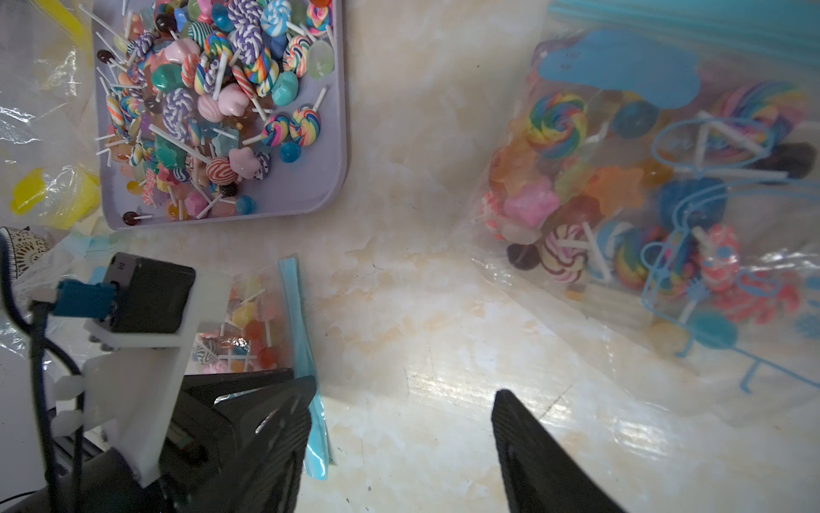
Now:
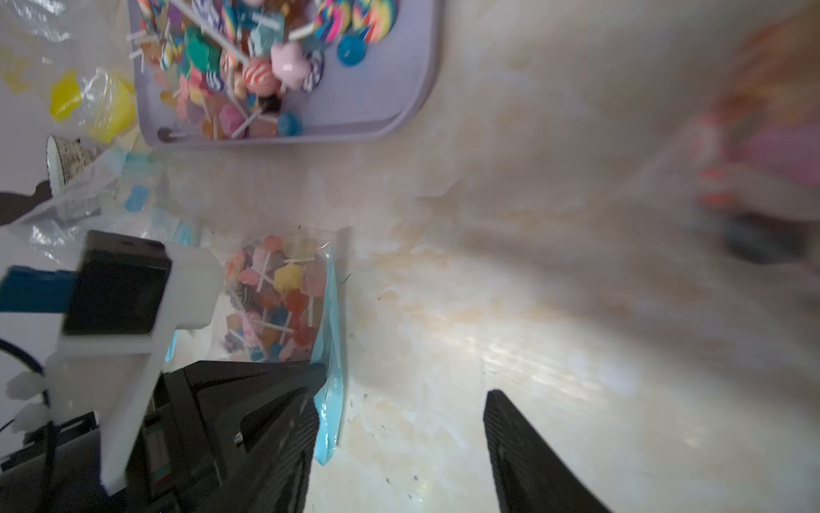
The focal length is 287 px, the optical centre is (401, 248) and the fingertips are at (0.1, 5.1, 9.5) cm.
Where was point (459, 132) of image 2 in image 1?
[368, 204]
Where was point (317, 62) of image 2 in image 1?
[265, 160]
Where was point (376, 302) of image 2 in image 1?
[324, 337]
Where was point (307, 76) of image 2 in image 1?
[258, 169]
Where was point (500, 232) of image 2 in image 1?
[403, 270]
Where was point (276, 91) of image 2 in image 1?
[234, 181]
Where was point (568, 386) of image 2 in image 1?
[460, 373]
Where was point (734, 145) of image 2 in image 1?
[500, 207]
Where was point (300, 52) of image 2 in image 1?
[252, 154]
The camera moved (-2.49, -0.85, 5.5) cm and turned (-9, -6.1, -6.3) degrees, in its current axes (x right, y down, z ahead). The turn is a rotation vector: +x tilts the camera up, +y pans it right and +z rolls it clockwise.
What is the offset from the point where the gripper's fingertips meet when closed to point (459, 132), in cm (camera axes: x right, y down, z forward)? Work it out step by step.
In image 1: (368, 204)
Lens distortion: small
Without the rotation = (368, 204) rotated by (9, 6.1, 6.3) degrees = (406, 155)
Parallax in x = 406 - 459 = -53 px
Pixels from centre = 406 - 401 = 5 px
Depth = (focal length * move right - pixels from centre * move ahead) / parallax = (287 * (-2.49) - 5 * 5.5) / (-53) = (-714.63 - 27.5) / (-53) = -742.13 / (-53) = 14.0 cm
Right of the camera ≈ 2.9 cm
Down from the camera ≈ -5.3 cm
Offset = (right, down, depth) - fingertips = (2.9, -5.3, 14.0) - (0.1, 5.1, 9.5) = (2.8, -10.4, 4.5) cm
Between the fingers? no
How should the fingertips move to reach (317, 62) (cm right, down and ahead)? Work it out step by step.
In image 1: (265, 160)
Lens distortion: small, but non-square pixels can throw off triangulation
Depth by eye ≈ 17.8 cm
Right of the camera ≈ -5.2 cm
Down from the camera ≈ -10.7 cm
Offset = (right, down, depth) - fingertips = (-5.2, -10.7, 17.8) - (0.1, 5.1, 9.5) = (-5.3, -15.8, 8.3) cm
Between the fingers? no
